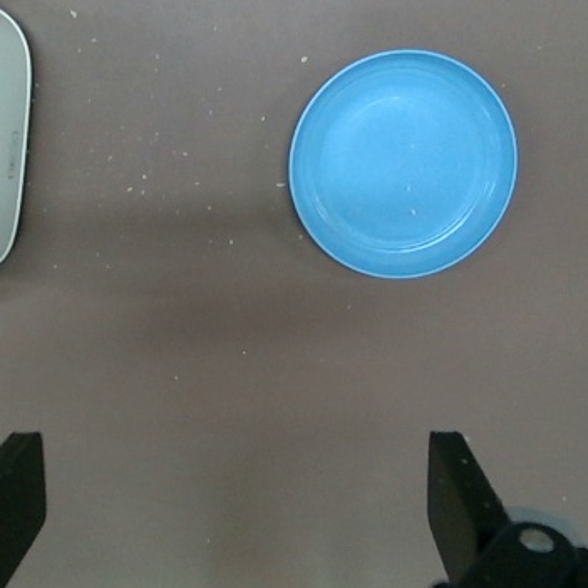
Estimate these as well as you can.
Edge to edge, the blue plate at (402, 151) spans 19.9 centimetres.
